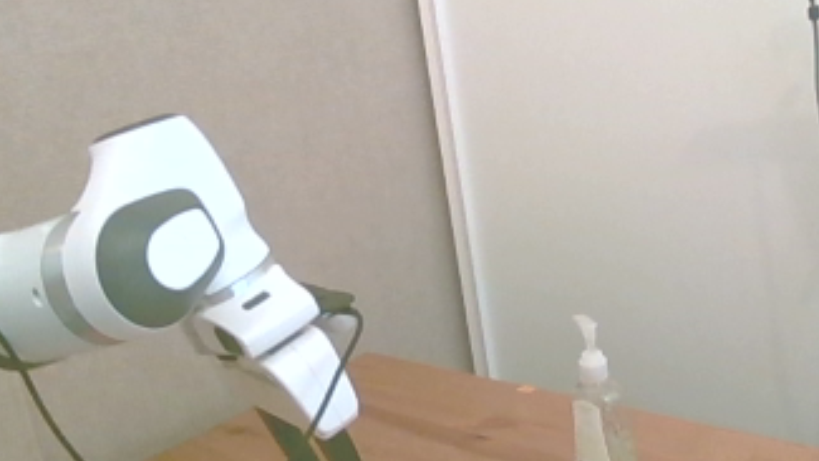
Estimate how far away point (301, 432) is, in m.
0.867
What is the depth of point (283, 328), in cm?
71.6
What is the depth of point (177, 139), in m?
0.712
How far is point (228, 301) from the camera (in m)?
0.738
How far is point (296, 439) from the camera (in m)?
0.865
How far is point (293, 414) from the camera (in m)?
0.760
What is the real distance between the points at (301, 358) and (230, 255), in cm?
9.4
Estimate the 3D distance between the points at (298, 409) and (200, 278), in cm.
13.2
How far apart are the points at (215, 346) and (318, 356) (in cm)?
8.4
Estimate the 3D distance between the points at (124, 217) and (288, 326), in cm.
13.8
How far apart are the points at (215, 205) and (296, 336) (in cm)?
11.2
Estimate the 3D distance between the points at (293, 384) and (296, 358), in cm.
1.8
